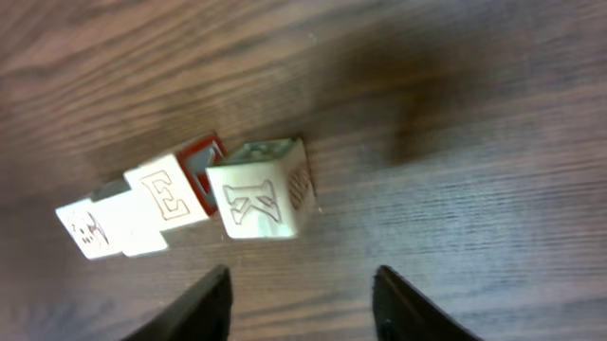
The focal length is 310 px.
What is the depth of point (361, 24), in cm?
10.5
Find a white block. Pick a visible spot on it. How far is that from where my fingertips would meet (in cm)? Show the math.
Where the fingertips would meet: pixel (300, 282), depth ≈ 9.5 cm
White block: pixel (260, 178), depth ≈ 10.5 cm
Forward = object depth − fingertip depth = 10.5 − 9.5 = 1.0 cm
Right of the fingertips ≈ -1.4 cm
Down from the fingertips ≈ -3.2 cm
Distance = √(forward² + right² + down²) = √(1.0² + (-1.4)² + (-3.2)²) = 3.6 cm
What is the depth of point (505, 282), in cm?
12.6
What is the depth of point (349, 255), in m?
0.144
